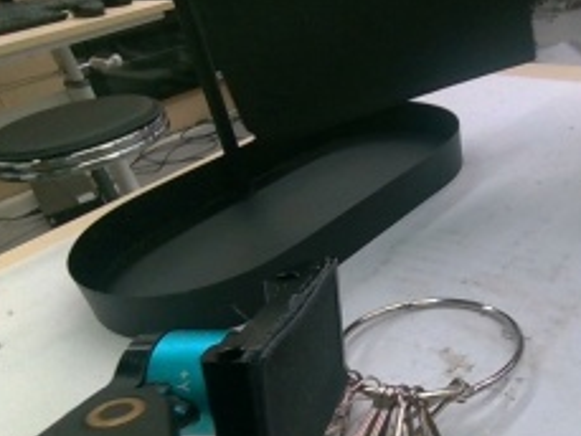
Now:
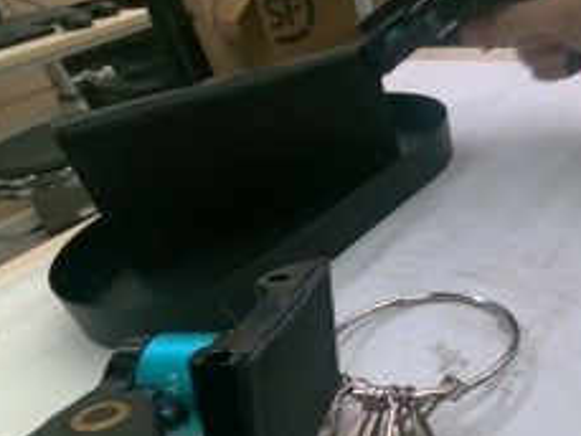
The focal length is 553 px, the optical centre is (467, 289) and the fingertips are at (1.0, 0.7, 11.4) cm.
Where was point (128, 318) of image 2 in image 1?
[142, 307]
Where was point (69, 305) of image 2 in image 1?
[86, 291]
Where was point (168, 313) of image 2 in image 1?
[181, 305]
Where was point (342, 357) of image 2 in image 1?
[351, 356]
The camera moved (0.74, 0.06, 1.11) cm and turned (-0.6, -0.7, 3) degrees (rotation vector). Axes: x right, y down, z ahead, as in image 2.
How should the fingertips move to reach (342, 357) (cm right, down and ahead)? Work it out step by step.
In image 1: (351, 356)
Lens distortion: small
With the camera's turn undone = (351, 356) rotated by (0.6, 0.7, -3) degrees = (362, 356)
Shift in x = 362 - 342 = 20 px
Pixels from centre = 362 - 467 = -105 px
Depth = (focal length * move right - pixels from centre * move ahead) / shift = (553 * 0.74 - (-105) * 1.11) / 20 = (409.22 - (-116.55)) / 20 = 525.77 / 20 = 26.3 cm
Right of the camera = (x - centre x) * depth / focal length = (342 - 467) * 26.3 / 553 = -5.9 cm
Down from the camera = (y - centre y) * depth / focal length = (357 - 289) * 26.3 / 553 = 3.2 cm
Offset = (right, down, depth) - fingertips = (-5.9, 3.2, 26.3) - (1.0, 0.7, 11.4) = (-6.9, 2.5, 14.9) cm
Would closing now pinch that exact spot? no
